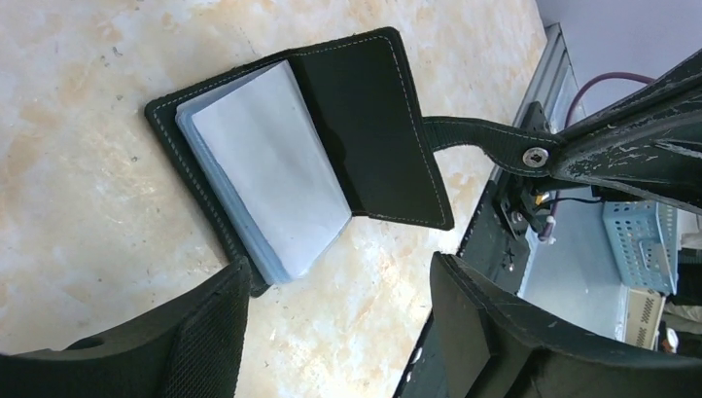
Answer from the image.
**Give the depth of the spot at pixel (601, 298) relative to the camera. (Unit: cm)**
It's roughly 71.8cm from the lens.

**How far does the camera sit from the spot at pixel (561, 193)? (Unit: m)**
The depth is 0.599m.

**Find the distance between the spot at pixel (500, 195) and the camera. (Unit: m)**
The depth is 0.436m.

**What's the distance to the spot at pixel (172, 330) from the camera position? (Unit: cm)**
The spot at pixel (172, 330) sits about 8.1cm away.

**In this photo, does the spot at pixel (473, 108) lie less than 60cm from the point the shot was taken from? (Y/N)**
Y.

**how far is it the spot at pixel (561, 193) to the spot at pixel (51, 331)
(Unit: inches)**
Just about 24.0in.

